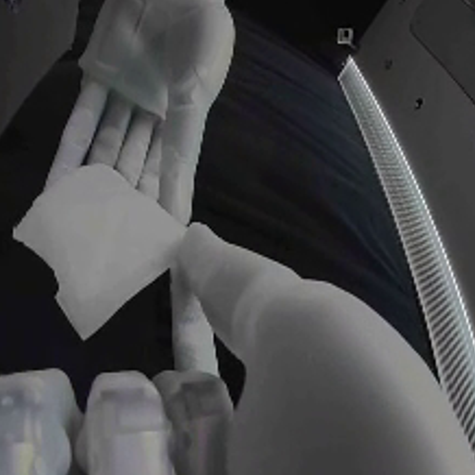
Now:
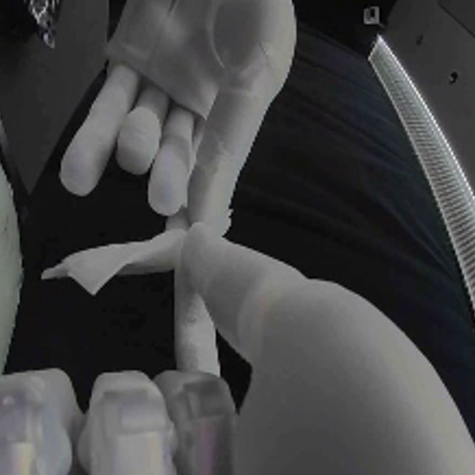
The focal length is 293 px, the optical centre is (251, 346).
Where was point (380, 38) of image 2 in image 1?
[350, 59]
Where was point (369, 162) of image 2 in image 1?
[331, 177]
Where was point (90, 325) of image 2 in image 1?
[36, 318]
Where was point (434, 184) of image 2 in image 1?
[394, 204]
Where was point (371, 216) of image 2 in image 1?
[330, 230]
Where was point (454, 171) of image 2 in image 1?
[414, 193]
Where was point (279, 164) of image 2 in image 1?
[242, 170]
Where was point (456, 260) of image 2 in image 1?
[412, 279]
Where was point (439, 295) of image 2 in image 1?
[393, 311]
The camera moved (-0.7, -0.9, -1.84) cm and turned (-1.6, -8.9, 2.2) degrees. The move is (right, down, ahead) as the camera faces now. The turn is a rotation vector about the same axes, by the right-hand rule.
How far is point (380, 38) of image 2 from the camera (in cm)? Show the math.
In image 1: (350, 59)
Lens distortion: too large to triangulate
Depth by eye ≈ 201.8 cm
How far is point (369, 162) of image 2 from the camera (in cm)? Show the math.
In image 1: (331, 177)
Lens distortion: too large to triangulate
Depth by eye ≈ 134.5 cm
